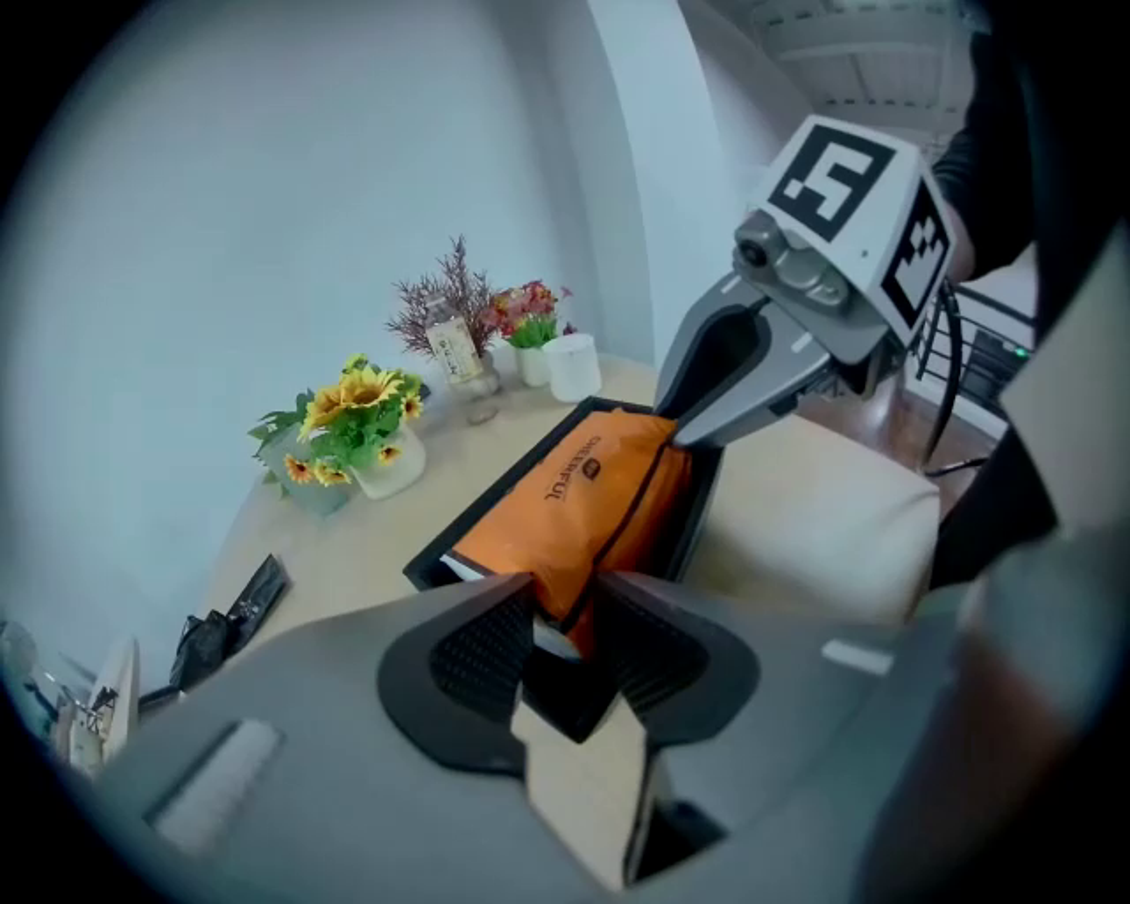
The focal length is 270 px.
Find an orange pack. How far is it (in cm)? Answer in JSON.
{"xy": [590, 509], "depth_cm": 12.1}
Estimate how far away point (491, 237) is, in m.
0.67
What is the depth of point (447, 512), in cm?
29.6
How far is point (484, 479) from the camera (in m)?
0.33
